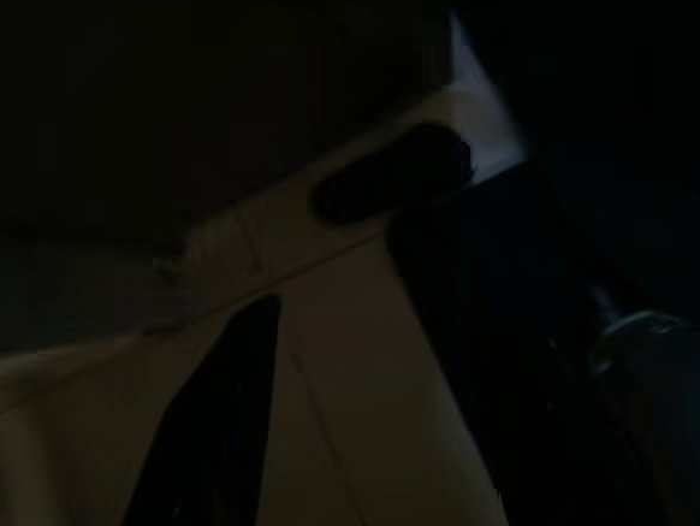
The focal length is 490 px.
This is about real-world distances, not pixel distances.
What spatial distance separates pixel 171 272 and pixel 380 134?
37.3cm

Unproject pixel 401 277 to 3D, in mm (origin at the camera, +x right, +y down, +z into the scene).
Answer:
(67, 19, 648)

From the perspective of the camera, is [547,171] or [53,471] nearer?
[547,171]

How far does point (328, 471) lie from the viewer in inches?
26.51

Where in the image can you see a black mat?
[502, 331]

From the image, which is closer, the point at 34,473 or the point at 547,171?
the point at 547,171

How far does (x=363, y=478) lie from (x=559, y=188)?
455 millimetres

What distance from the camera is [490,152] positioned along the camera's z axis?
24.54 inches

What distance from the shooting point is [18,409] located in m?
0.856

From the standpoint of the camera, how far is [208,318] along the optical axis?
723 millimetres

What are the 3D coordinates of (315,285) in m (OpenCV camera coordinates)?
(-0.048, 0.032, 0.678)

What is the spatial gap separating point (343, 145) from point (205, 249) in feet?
0.840

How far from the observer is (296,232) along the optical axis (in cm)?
68.6

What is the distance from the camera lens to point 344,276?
66.8 cm

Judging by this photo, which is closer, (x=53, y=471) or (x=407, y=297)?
(x=407, y=297)

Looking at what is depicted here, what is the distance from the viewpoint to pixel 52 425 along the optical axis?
0.840m

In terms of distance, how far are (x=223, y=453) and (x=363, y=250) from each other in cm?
59.6

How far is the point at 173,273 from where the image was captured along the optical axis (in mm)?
740
